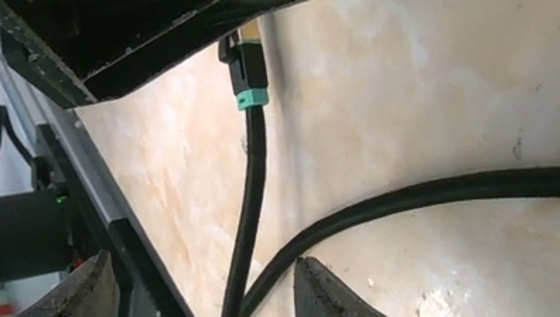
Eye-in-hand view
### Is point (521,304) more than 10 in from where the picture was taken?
no

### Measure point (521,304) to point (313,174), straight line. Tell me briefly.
Close to 3.2 in.

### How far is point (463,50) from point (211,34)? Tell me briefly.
About 2.6 in, straight-line.

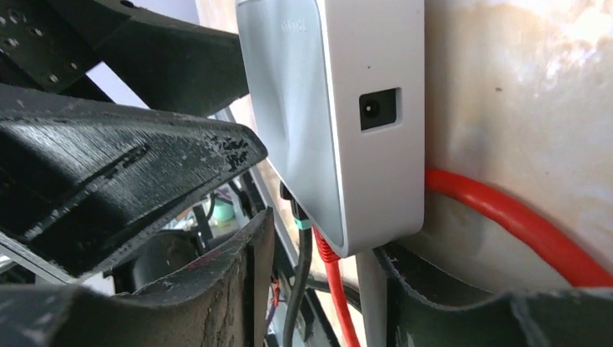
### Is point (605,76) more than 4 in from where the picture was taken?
no

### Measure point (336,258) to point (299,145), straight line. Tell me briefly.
Close to 2.5 in.

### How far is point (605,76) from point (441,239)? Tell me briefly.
About 2.4 in, straight-line.

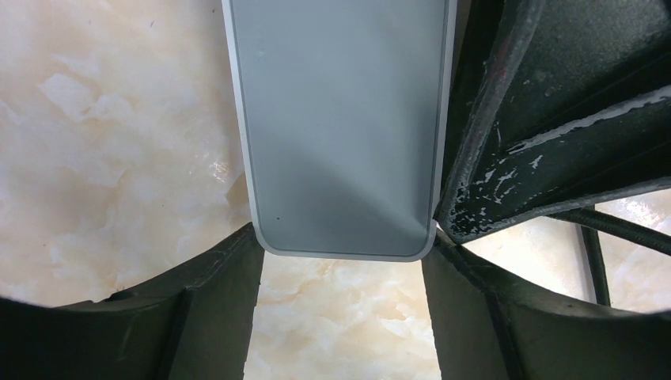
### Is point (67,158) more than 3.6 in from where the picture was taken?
yes

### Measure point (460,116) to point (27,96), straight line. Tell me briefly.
Close to 6.2 in.

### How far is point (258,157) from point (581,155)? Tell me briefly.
About 3.8 in, straight-line.

